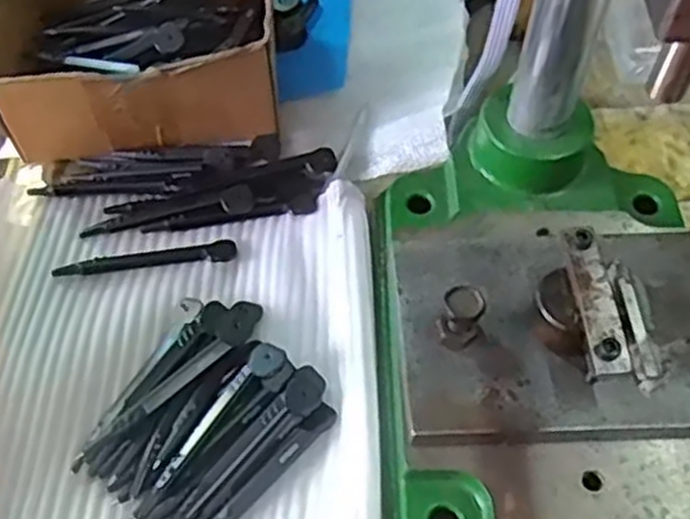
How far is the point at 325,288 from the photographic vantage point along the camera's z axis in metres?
0.422

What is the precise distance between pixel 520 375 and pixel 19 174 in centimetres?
32.4

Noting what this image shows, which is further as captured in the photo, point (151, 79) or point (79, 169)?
point (79, 169)

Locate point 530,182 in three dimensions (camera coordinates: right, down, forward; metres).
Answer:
(0.098, -0.041, 0.434)

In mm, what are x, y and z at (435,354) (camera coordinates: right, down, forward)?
(39, 42, 356)

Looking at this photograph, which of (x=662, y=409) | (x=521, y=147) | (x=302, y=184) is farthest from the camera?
(x=302, y=184)

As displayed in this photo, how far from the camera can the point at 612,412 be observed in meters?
0.342

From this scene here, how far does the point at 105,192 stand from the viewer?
0.465m

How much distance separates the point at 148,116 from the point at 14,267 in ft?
0.368

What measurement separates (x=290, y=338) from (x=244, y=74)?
148 mm

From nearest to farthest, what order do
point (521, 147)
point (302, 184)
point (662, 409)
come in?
point (662, 409), point (521, 147), point (302, 184)

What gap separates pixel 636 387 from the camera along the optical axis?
0.348m

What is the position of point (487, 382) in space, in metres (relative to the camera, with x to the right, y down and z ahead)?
(0.060, 0.053, 0.349)

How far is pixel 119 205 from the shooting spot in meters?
0.463

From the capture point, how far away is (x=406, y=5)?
527 mm

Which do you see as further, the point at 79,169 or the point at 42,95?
the point at 79,169

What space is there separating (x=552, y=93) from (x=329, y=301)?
151mm

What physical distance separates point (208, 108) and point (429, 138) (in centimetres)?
12.7

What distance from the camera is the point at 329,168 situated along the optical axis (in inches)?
18.55

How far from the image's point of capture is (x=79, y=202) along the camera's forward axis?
466 millimetres

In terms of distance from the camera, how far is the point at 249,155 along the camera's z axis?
1.546ft

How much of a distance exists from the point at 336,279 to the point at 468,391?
10.5cm

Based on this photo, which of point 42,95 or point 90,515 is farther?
point 42,95
